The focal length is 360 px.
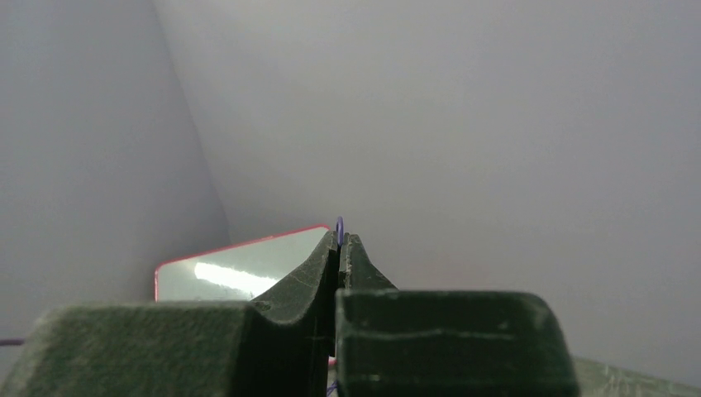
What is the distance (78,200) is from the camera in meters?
0.69

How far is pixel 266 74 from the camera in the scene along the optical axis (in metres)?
0.77

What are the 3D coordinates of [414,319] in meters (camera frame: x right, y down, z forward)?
(0.005, 0.011, 0.033)

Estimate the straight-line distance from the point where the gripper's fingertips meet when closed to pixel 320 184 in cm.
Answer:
69.5

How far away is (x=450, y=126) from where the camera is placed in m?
0.65

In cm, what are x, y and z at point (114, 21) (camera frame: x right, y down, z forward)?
(-49.5, -35.7, 72.5)

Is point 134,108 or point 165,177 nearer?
point 134,108

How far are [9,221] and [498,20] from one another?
2.840 ft

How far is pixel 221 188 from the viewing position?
999 millimetres

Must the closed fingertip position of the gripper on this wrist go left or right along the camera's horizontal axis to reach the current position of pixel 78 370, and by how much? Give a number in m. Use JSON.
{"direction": "left", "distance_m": 0.018}

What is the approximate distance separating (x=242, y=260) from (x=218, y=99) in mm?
390

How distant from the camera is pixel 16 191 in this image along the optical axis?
1.993 feet

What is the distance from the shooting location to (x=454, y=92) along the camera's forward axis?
62.0 centimetres

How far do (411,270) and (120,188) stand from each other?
26.13 inches

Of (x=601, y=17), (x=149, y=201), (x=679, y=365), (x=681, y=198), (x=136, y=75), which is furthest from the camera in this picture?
(x=149, y=201)

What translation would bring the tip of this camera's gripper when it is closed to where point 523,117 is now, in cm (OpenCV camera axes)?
(28.1, -14.9, 44.0)

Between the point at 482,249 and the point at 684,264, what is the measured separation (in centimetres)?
31.4

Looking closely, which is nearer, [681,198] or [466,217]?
[681,198]

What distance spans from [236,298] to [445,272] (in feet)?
1.52

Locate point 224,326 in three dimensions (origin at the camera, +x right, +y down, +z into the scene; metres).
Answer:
(-0.012, 0.012, 0.033)

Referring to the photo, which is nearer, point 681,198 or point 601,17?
point 601,17

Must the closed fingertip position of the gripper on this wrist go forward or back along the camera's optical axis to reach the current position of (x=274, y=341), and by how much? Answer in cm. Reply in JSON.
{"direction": "back", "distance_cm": 10.4}

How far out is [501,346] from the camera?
0.03m

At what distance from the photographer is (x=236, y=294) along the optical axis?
31.16 inches

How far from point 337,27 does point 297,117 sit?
0.21 metres

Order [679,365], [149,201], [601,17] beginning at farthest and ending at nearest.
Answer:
[149,201] > [679,365] > [601,17]

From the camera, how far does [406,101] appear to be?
0.66m
